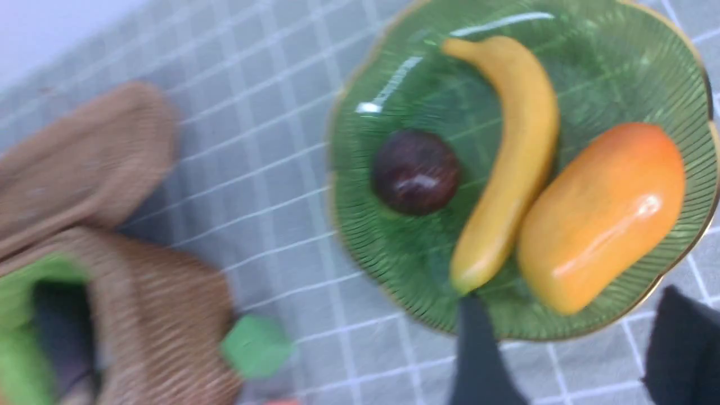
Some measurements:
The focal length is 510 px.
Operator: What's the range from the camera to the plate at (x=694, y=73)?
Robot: Roughly 31.4 centimeters.
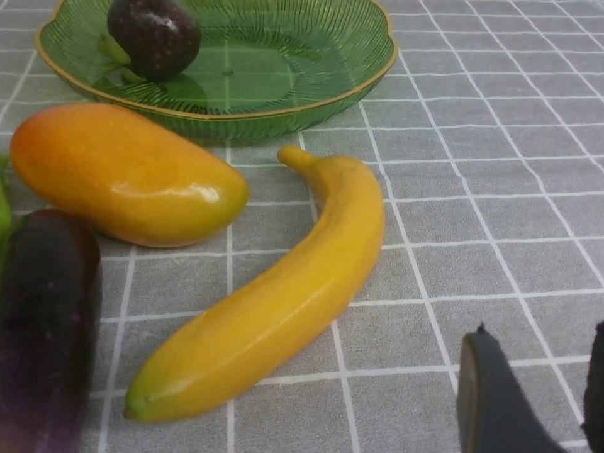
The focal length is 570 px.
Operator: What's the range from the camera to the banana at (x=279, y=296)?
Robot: Roughly 22.6 centimeters.
